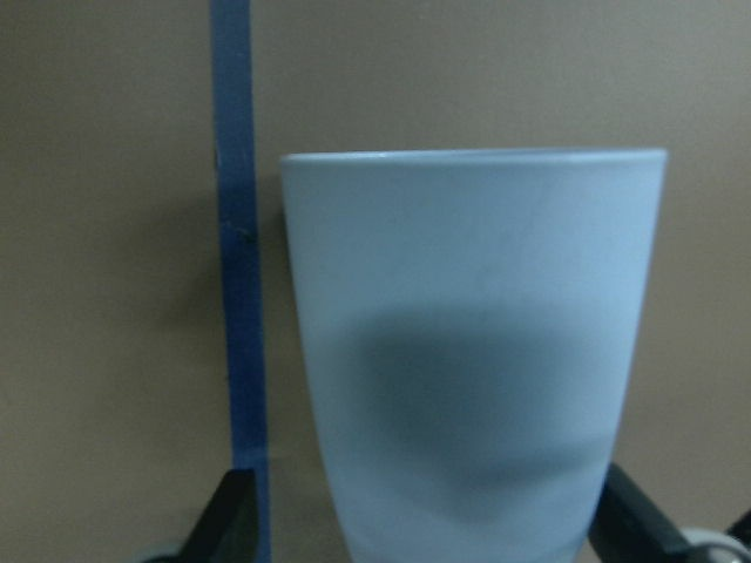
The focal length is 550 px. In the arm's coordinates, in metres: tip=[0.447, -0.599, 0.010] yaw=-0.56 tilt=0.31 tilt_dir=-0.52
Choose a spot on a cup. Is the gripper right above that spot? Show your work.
Cup: at (471, 282)
Spot straight below the gripper: (418, 479)
Error right in the picture ≈ 0.001 m
Error up in the picture ≈ 0.061 m
Picture right, in the arm's axes = (cos(yaw), sin(yaw)) = (cos(-0.56), sin(-0.56)) = (0.847, -0.531)
Picture up, in the arm's axes = (-sin(yaw), cos(yaw)) = (0.531, 0.847)
Move = error right · picture right + error up · picture up = 0.001 · (0.847, -0.531) + 0.061 · (0.531, 0.847) = (0.033, 0.051) m
New position = tip + move = (0.447, -0.599) + (0.033, 0.051) = (0.480, -0.548) m
Length of the move = √(0.033² + 0.051²) = 0.061 m
Lined up (within 0.02 m)? 0.061 ≥ 0.02, so no
